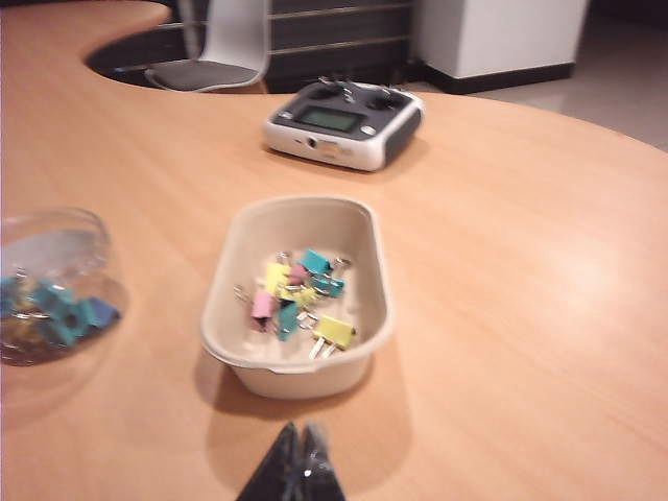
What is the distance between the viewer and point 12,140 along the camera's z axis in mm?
664

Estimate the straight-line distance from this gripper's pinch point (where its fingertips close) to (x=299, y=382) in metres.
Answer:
0.18

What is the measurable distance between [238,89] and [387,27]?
1750mm

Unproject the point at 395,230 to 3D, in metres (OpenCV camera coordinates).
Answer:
(0.052, -0.018, 0.447)

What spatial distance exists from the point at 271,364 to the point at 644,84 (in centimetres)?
377.5

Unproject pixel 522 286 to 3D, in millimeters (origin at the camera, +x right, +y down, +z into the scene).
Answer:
(143, 30, 375)

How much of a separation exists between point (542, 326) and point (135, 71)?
317.7 centimetres

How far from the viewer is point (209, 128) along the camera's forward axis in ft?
2.24

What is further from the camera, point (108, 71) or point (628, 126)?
point (108, 71)

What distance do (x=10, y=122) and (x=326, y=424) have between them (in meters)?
0.73

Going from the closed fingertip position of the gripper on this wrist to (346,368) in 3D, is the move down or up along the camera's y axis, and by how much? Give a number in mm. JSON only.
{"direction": "down", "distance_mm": 31}

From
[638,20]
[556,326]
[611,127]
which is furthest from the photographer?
[638,20]

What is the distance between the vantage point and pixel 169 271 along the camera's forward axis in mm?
403

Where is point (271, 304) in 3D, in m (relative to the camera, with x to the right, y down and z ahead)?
(-0.049, 0.040, 0.341)

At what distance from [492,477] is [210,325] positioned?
0.17m

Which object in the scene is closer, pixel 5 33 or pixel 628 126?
pixel 5 33

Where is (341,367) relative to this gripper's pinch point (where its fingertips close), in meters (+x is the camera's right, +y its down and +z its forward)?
(0.010, 0.029, 0.170)

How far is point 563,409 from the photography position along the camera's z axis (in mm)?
280

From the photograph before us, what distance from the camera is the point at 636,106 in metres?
2.85

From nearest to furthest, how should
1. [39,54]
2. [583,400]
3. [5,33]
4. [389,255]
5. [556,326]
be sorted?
1. [583,400]
2. [556,326]
3. [389,255]
4. [39,54]
5. [5,33]

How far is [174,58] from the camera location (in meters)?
2.98

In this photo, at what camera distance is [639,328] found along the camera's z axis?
333 millimetres

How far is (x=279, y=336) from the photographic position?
1.080 ft

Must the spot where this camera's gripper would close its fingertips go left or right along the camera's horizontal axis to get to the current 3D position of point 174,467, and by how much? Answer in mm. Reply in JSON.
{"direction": "left", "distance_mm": 80}

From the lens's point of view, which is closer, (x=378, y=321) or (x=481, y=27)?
(x=378, y=321)

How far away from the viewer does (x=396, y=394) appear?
292 millimetres

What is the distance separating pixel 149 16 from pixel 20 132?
1007 mm
